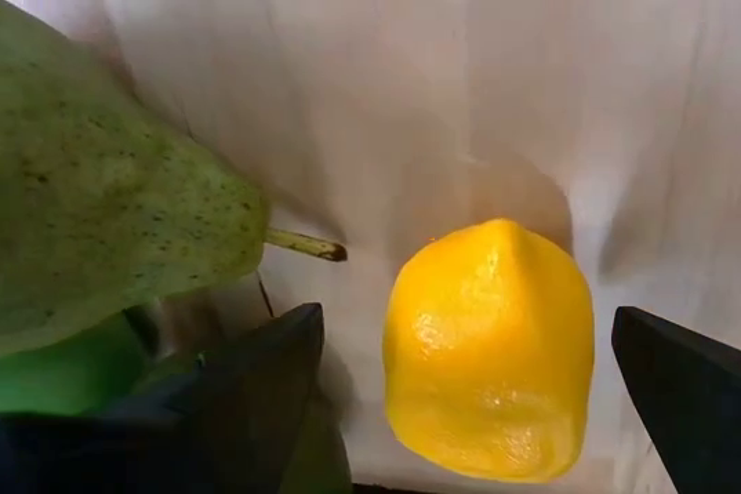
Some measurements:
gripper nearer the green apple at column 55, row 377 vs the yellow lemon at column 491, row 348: The yellow lemon.
